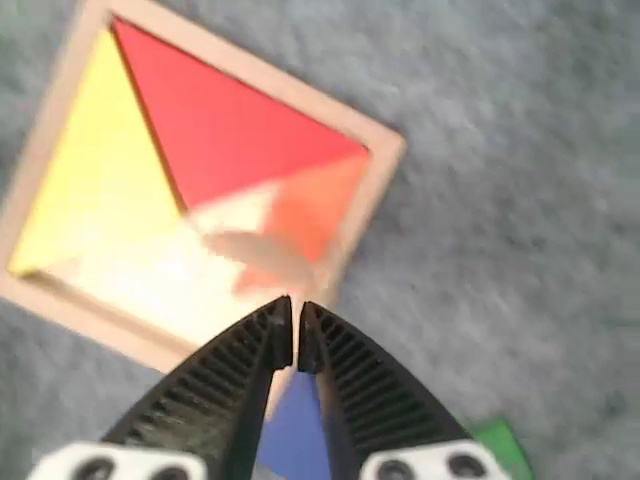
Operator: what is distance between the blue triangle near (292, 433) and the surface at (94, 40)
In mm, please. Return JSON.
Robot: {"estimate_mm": 164}
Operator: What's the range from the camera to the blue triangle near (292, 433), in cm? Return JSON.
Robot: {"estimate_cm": 18.0}
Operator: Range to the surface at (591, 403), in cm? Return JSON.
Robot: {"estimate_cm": 18.3}
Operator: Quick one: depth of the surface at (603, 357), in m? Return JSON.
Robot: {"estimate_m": 0.181}
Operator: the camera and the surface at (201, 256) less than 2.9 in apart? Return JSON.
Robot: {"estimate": false}
